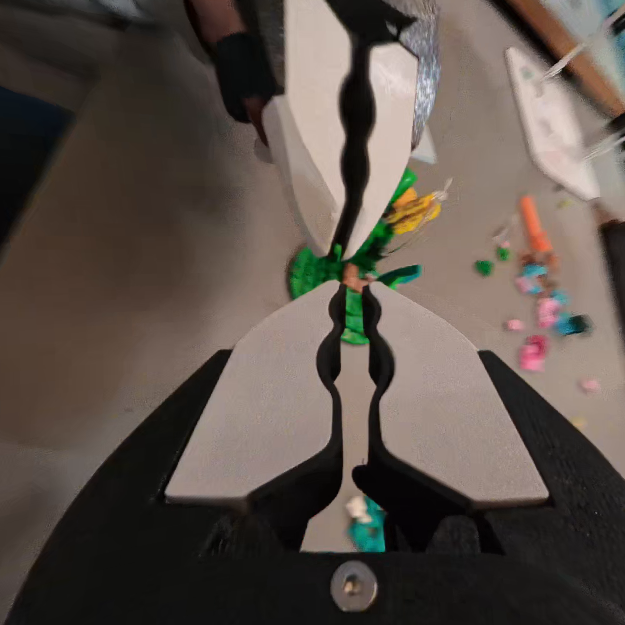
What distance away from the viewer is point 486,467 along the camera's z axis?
0.065m

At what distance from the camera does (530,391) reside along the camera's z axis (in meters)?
0.079

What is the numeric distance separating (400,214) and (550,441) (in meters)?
0.205

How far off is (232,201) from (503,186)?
32.9cm

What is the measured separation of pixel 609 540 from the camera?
53mm

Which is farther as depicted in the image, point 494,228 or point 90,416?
point 494,228

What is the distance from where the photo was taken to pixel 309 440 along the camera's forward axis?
7.4cm

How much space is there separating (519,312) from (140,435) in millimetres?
370

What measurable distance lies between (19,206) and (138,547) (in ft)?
1.022

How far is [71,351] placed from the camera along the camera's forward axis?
0.601 ft

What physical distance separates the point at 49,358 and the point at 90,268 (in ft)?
0.144

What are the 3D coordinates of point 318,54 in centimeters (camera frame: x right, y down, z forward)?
(0.3, -9.0, 13.9)

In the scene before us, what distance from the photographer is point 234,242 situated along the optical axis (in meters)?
0.238

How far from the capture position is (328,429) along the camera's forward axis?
76 mm

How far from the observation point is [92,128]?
0.218m

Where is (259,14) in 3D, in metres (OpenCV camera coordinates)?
(-0.016, -0.094, 0.128)

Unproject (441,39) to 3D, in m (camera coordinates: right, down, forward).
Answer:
(0.158, -0.328, 0.460)

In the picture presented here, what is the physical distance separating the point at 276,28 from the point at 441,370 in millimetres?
122

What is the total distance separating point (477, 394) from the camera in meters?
0.080
